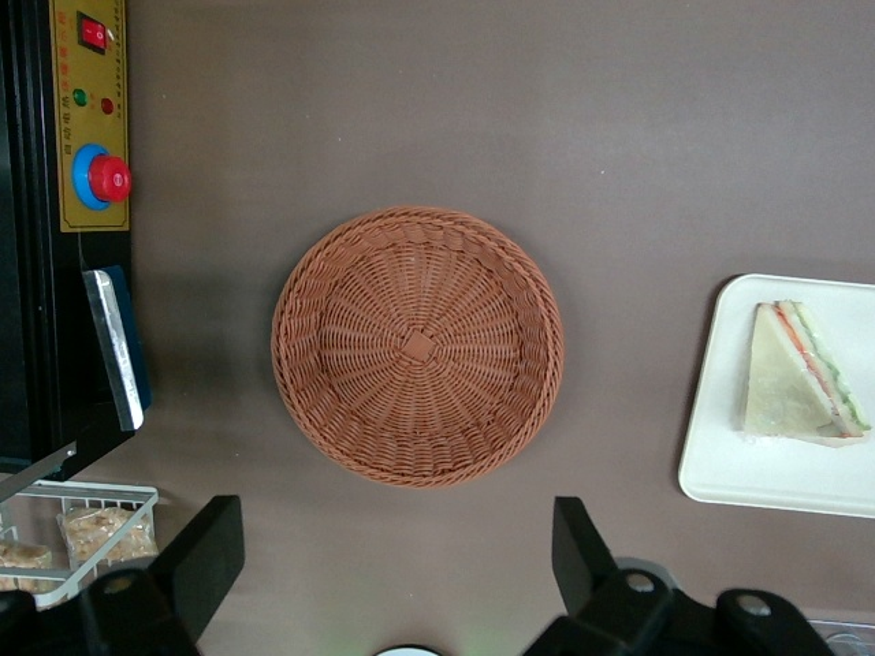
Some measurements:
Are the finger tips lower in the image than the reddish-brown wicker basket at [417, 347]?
Yes.
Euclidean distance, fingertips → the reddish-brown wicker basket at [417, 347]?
Approx. 0.409 meters.
